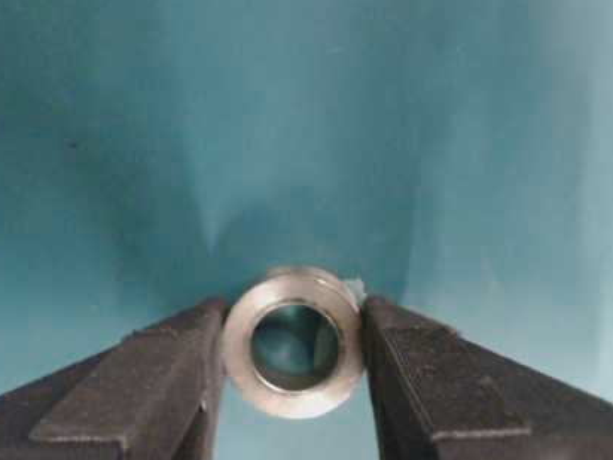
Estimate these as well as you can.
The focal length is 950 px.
What is the depth value of the small thick silvery-grey metal washer at 293,344?

about 153 mm

What is the depth value of point 52,277?

about 146 mm

What is the depth value of point 522,241?

about 146 mm

What is the depth value of point 228,426?

about 150 mm

What is the depth value of point 332,444?

about 151 mm

What is the depth value of point 466,148?

about 144 mm

I want to know how far point 54,355 is from the camera.

about 148 mm

